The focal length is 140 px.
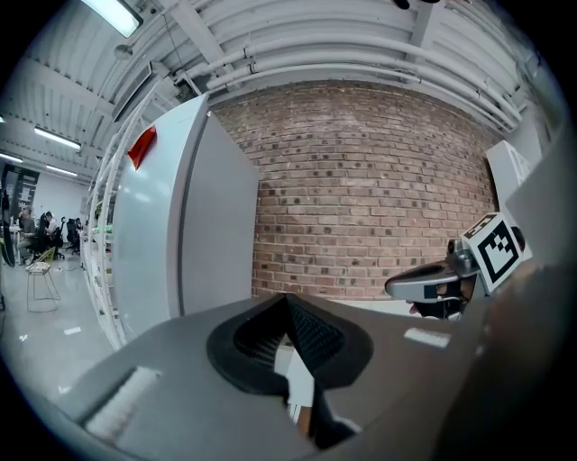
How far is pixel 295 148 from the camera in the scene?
0.857 meters

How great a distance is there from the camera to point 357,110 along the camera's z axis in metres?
0.778

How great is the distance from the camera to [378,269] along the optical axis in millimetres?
685

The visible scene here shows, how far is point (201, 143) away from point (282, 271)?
745 millimetres

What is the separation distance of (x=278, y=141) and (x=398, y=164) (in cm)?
84.8

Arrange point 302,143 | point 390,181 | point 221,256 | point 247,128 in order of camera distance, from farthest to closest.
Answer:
point 247,128, point 302,143, point 390,181, point 221,256

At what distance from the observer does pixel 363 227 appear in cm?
72.5

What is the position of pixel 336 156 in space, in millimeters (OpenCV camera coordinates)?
(331, -471, 791)

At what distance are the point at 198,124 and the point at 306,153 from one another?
697mm

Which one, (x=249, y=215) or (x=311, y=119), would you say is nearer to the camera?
(x=249, y=215)

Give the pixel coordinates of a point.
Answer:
(289, 304)

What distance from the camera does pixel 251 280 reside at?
84.4 cm

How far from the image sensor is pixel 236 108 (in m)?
1.032

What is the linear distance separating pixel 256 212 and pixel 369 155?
33.06 inches

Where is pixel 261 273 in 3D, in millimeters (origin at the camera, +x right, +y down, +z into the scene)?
(-160, 290, 834)

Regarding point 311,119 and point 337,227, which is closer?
point 337,227

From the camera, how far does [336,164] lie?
0.788m

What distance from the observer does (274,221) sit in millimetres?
843
